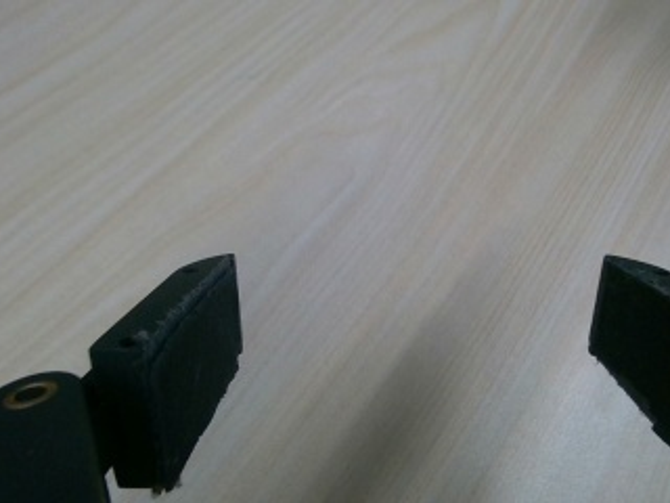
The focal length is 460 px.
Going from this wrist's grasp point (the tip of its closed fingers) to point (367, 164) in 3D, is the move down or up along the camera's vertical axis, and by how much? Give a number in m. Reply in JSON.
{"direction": "up", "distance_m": 0.042}

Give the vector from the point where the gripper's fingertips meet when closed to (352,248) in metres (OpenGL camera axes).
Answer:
(-0.013, 0.009, -0.052)

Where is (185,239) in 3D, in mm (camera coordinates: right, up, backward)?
(-53, 4, -168)

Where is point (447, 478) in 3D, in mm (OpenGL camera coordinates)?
(34, -68, -133)

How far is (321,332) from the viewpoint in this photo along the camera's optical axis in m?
0.152

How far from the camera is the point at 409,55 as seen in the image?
0.670 feet

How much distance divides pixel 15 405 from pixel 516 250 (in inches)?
5.84

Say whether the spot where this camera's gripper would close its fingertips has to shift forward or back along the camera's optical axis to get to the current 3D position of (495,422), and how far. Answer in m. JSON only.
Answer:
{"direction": "forward", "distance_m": 0.026}

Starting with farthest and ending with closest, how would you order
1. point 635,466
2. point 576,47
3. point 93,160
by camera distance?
point 576,47 > point 93,160 > point 635,466

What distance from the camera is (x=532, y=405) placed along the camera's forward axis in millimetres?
140

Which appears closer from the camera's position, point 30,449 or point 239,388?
point 30,449

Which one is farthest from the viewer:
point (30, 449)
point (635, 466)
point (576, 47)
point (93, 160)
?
point (576, 47)

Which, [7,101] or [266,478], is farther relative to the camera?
[7,101]

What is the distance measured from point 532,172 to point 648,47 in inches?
4.00

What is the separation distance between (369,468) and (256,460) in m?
0.034

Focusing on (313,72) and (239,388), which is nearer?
(239,388)

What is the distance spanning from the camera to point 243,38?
0.688 feet

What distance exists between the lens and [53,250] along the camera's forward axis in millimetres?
168

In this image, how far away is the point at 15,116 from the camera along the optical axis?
19.4 centimetres

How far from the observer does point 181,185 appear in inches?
6.98

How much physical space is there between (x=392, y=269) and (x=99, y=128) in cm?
13.0

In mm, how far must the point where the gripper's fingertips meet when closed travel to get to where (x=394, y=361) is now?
45

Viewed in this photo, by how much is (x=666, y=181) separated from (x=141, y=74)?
0.736 ft

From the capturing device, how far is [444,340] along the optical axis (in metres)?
0.150

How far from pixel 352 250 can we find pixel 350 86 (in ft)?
0.254

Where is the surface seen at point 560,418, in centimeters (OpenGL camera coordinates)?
(7.2, -5.3, -13.8)

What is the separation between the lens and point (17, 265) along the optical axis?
0.545 ft
